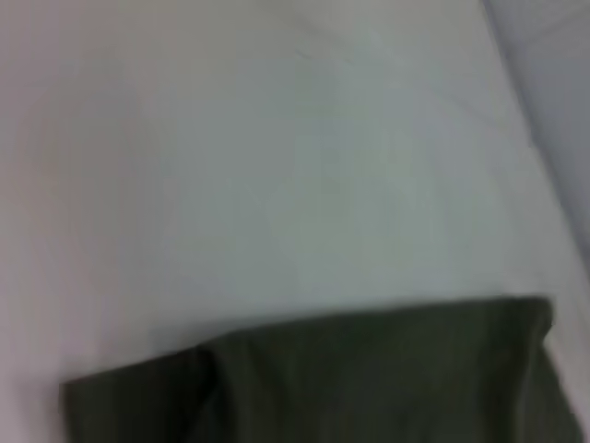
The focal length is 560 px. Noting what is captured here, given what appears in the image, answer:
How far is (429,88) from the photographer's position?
729 millimetres

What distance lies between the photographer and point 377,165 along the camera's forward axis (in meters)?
0.539

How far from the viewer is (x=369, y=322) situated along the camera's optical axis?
42.1cm

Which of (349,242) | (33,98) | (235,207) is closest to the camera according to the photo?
(33,98)

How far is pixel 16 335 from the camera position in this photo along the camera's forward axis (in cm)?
23.9

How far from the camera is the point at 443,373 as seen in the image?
1.545 ft

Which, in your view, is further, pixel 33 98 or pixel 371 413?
pixel 371 413

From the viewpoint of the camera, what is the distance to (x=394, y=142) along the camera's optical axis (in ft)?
1.919

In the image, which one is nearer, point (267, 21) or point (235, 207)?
point (235, 207)

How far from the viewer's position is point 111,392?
0.260m

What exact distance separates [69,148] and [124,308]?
8.7 cm

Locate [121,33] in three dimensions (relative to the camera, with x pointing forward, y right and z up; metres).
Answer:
(0.345, -0.102, 0.117)

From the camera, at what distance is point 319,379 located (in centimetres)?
35.5

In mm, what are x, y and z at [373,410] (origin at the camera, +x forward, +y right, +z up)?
(388, 58, -127)

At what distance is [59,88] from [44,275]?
0.339ft

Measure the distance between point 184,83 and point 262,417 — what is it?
21.6cm

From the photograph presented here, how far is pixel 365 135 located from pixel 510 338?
0.835 feet

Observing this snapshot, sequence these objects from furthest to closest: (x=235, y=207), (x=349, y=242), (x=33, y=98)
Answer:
(x=349, y=242), (x=235, y=207), (x=33, y=98)

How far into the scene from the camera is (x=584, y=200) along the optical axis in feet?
3.021

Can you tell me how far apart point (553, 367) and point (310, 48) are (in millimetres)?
470

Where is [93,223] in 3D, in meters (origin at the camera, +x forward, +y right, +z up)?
(0.285, -0.098, 0.001)

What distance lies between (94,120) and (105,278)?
0.089 m

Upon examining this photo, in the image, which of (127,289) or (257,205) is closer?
(127,289)
